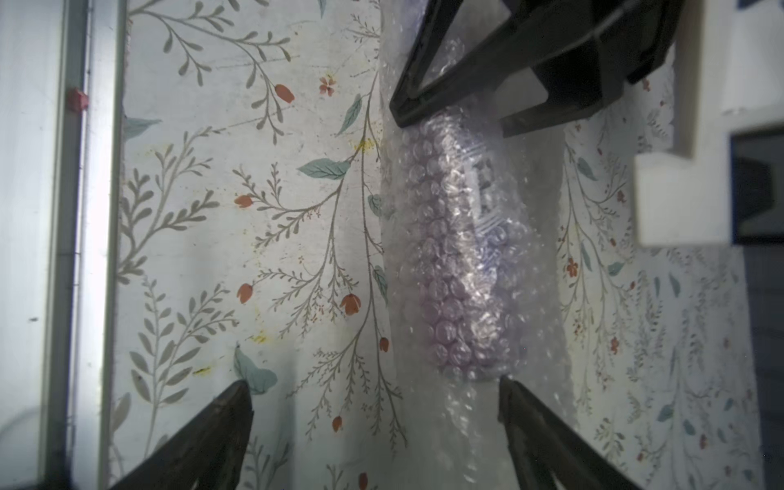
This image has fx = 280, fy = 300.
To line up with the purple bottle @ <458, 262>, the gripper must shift right.
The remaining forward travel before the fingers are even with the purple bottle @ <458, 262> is 4.3 centimeters.
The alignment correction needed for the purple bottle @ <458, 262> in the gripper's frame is 3.3 centimeters right and 2.6 centimeters up.
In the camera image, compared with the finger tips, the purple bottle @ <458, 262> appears higher.
